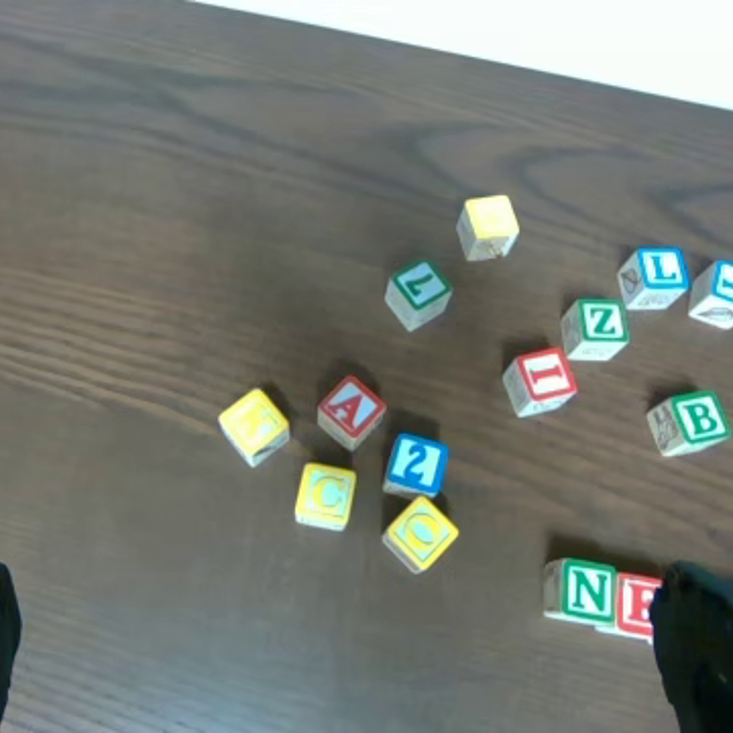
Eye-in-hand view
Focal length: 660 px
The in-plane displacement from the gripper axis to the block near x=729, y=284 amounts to 26.0 centimetres to the right and 6.7 centimetres down.
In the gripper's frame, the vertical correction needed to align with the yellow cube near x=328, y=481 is 14.8 centimetres down.
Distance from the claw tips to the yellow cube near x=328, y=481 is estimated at 27.7 centimetres.
